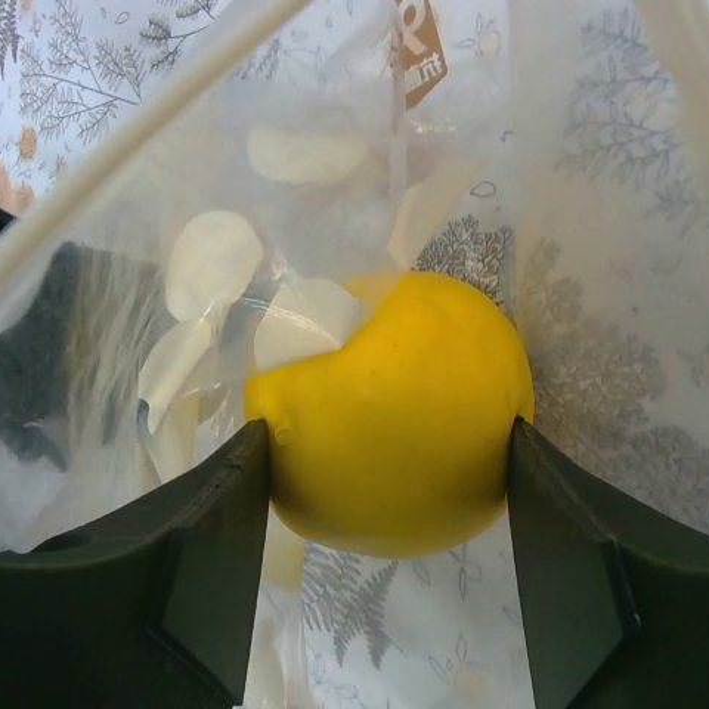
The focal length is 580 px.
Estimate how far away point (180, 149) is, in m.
0.263
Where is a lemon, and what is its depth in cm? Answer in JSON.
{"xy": [390, 424], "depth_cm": 12.8}
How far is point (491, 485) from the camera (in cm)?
13.7
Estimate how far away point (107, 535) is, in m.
0.078
